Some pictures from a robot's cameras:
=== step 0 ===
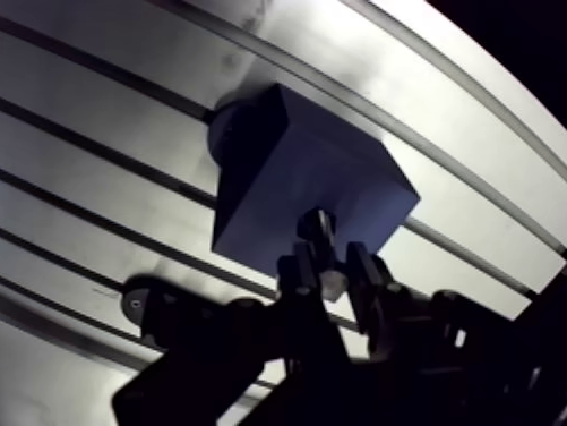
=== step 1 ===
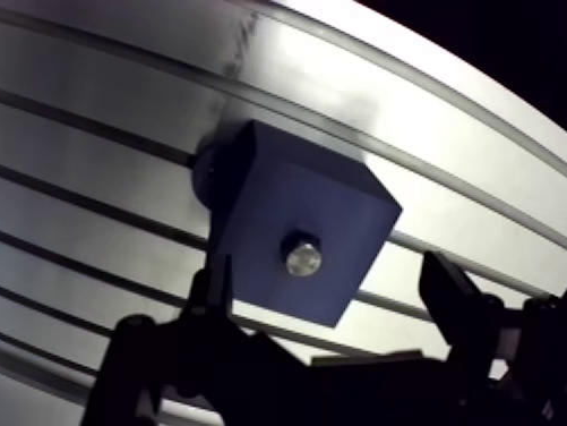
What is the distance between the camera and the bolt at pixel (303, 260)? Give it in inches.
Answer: 7.8
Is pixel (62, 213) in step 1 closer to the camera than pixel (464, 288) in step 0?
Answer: yep
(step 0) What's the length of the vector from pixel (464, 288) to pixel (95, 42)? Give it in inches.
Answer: 12.6
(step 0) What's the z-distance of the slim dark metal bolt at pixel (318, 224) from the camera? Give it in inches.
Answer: 7.7
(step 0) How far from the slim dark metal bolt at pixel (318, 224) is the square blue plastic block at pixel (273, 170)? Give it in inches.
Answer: 1.3
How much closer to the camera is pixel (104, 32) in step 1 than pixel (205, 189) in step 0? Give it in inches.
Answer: 2.0
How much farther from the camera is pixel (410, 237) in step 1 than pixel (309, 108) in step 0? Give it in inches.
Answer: 2.8
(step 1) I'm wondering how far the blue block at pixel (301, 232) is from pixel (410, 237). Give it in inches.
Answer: 4.9
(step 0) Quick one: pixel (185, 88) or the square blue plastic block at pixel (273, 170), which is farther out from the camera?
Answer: pixel (185, 88)
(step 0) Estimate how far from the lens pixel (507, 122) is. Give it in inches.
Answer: 10.5
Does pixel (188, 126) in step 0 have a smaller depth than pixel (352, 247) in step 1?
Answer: nope
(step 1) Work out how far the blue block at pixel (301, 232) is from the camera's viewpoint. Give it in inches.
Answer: 7.9
